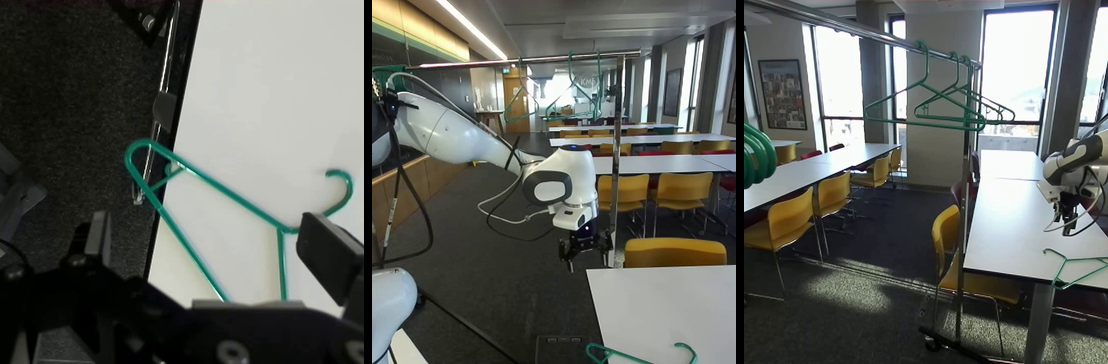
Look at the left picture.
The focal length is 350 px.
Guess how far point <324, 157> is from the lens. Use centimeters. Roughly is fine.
Its depth is about 47 cm.
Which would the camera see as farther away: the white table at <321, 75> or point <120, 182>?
It would be point <120, 182>.
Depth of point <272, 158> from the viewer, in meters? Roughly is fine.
Around 0.45 m.
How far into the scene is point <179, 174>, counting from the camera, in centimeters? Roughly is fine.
About 43 cm.
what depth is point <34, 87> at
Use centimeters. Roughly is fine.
Its depth is about 102 cm.
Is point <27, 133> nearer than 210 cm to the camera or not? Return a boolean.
True
